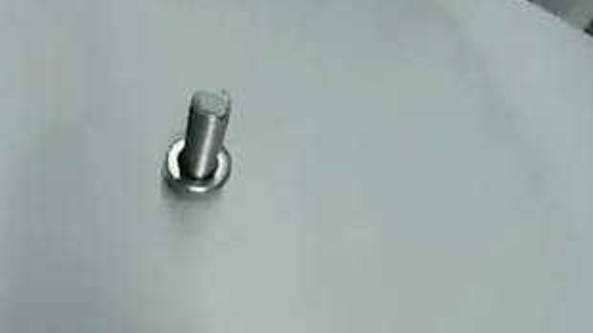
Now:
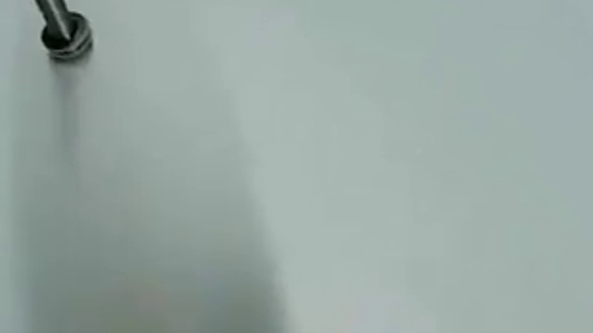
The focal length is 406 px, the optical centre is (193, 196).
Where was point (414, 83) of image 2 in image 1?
out of view
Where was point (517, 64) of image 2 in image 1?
out of view
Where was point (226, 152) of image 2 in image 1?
out of view
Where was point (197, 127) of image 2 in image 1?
out of view
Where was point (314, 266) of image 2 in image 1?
out of view
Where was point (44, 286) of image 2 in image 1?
out of view
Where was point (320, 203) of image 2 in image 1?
out of view
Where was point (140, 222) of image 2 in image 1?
out of view
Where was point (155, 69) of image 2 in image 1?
out of view
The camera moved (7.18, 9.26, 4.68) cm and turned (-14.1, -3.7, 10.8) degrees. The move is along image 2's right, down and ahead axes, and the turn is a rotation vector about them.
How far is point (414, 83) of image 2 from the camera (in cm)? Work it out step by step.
In image 1: out of view, so can't triangulate
Depth ~ 15.6 cm
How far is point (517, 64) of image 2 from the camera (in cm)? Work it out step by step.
In image 1: out of view, so can't triangulate
Depth ~ 16.2 cm
